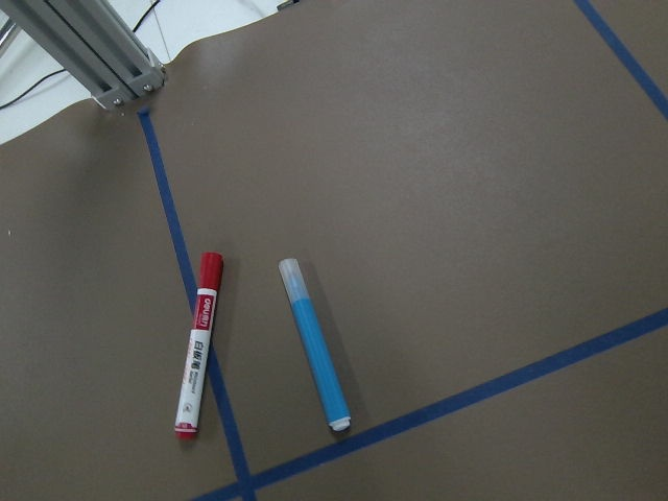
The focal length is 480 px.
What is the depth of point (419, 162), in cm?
39.5
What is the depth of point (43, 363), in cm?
40.9
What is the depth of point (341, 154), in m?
0.412
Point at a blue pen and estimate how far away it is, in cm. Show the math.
Pixel: (335, 406)
Endpoints: (286, 259), (343, 430)
Size in pixels = sqrt((343 - 286)^2 + (430 - 259)^2) = 180 px
Real size: about 13.4 cm
Distance from the camera = focal length * real size / size in pixels = 480 * 13.4 / 180 = 35.7 cm
